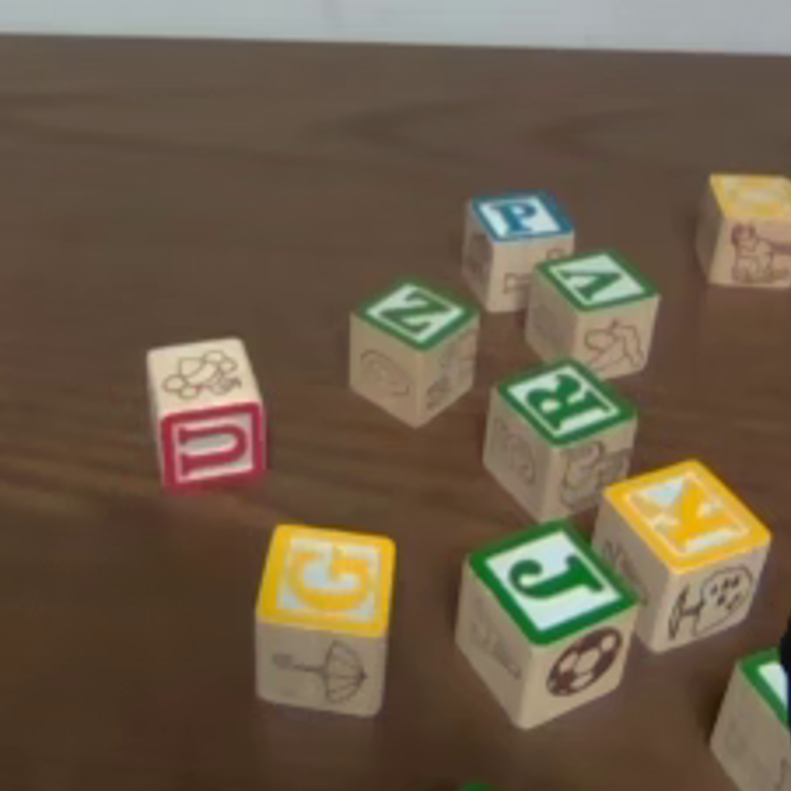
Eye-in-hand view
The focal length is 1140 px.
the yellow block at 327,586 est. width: 0.028 metres
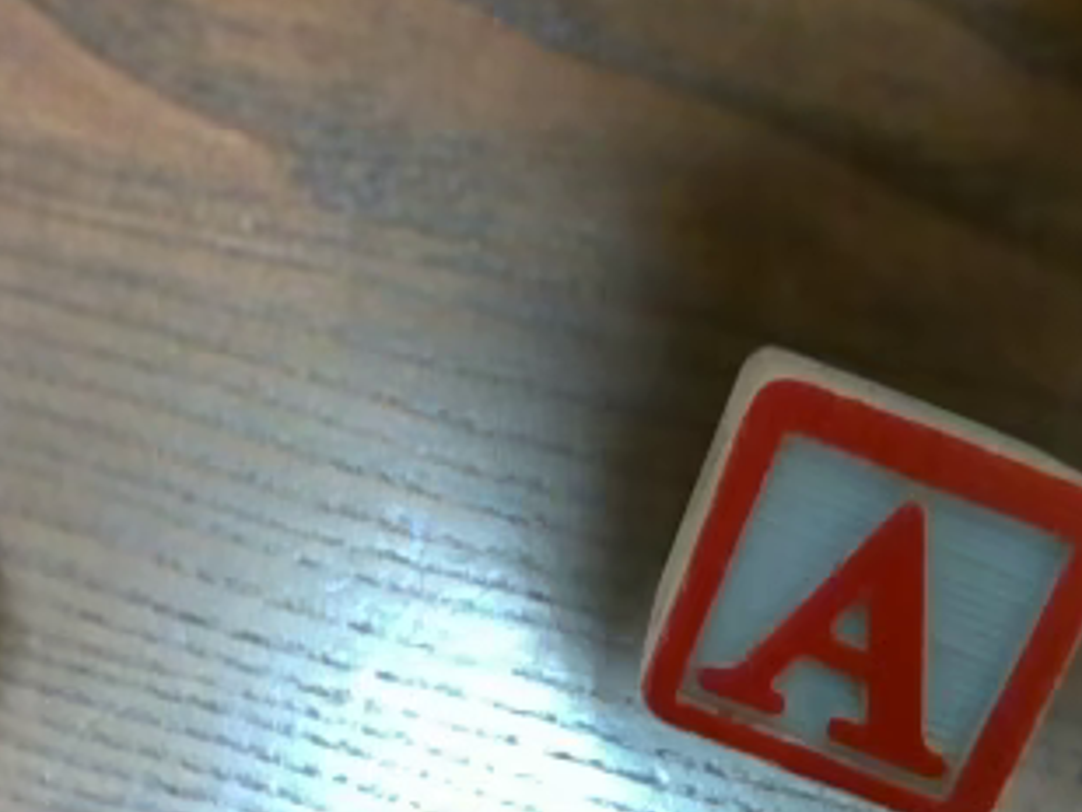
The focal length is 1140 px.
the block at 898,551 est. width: 0.030 metres
